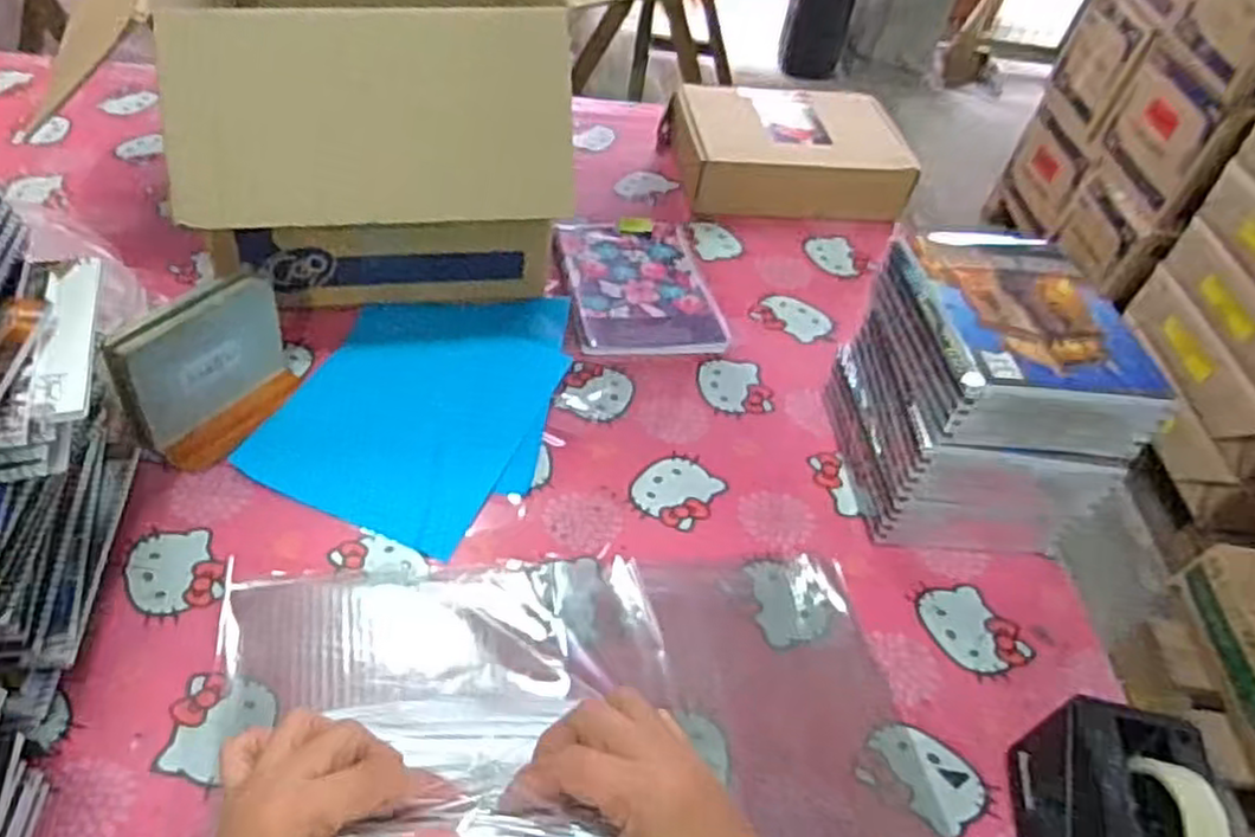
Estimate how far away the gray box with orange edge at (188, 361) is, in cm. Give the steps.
Edge pixels: (122, 411), (281, 328)
Real size ≈ 15.8 cm
Size in the image = √((281 − 122)² + (411 − 328)²) = 179 px
Focal length ≈ 850 px
Distance from the camera = focal length × real size / size in the image = 850 × 15.8 / 179 = 75.0 cm
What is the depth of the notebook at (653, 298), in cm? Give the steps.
Edge pixels: (559, 229), (725, 353)
Real size ≈ 23.1 cm
Size in the image = √((725 − 559)² + (353 − 229)²) = 207 px
Distance from the camera = focal length × real size / size in the image = 850 × 23.1 / 207 = 94.9 cm
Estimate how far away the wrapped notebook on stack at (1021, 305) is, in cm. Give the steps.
Edge pixels: (911, 238), (1167, 395)
Real size ≈ 24.1 cm
Size in the image = √((1167 − 911)² + (395 − 238)²) = 300 px
Distance from the camera = focal length × real size / size in the image = 850 × 24.1 / 300 = 68.3 cm
